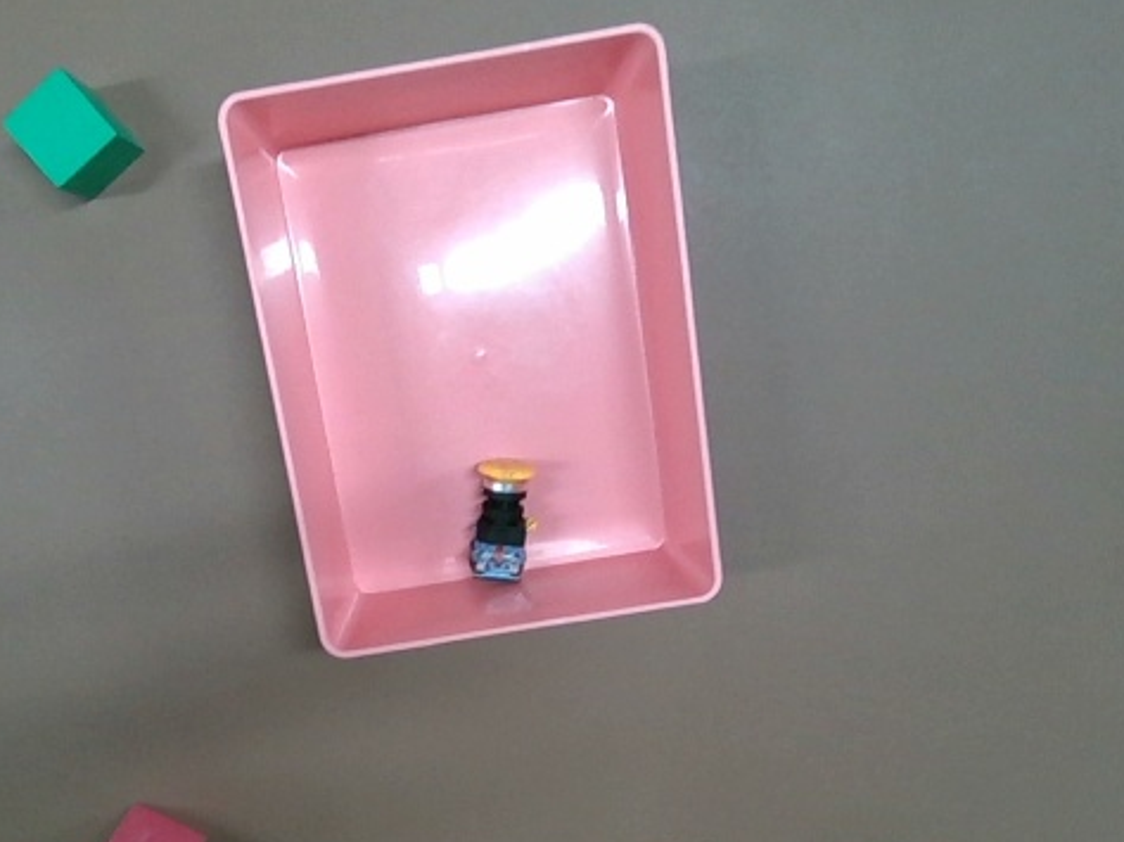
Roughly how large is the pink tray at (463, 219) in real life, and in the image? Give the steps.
True size ≈ 32.8 cm
Edges: (437, 61), (531, 627)
Size in the image = √((531 - 437)² + (627 - 61)²) = 574 px
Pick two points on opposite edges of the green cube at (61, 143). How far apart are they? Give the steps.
True size ≈ 5.3 cm
Edges: (37, 166), (105, 106)
Size in the image = √((105 - 37)² + (166 - 106)²) = 91 px
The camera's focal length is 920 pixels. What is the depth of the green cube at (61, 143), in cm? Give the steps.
Depth = focal length × true size / size in the image = 920 × 5.3 / 91 = 53.6 cm
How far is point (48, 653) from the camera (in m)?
0.654
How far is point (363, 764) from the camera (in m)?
0.674
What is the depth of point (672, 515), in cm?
61.2
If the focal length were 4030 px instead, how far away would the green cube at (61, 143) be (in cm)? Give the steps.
Depth = focal length × true size / size in the image = 4030 × 5.3 / 91 = 234.7 cm
